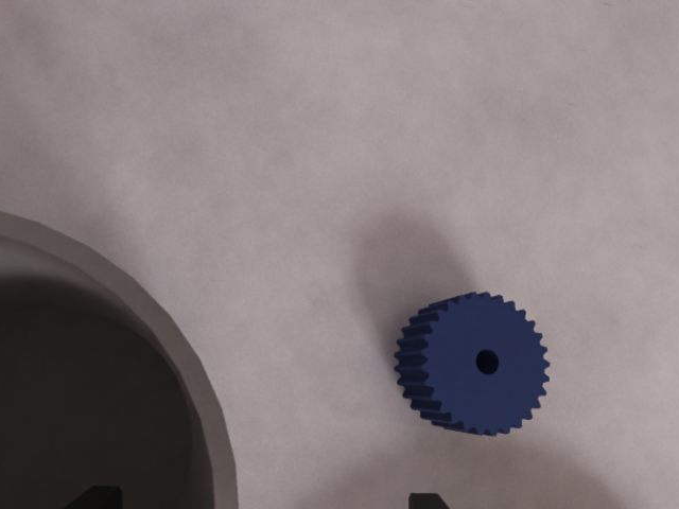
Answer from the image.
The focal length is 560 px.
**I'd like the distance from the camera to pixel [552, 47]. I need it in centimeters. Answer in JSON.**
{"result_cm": 23}

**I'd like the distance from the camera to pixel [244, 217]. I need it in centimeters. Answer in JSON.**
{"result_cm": 18}

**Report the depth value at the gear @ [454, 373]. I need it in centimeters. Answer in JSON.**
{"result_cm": 16}

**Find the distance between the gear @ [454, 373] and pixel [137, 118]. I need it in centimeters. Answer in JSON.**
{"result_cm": 12}

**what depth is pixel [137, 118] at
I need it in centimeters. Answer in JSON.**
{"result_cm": 17}

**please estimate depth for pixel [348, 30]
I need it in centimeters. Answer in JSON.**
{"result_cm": 20}

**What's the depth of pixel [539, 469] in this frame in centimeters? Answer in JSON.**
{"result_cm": 19}

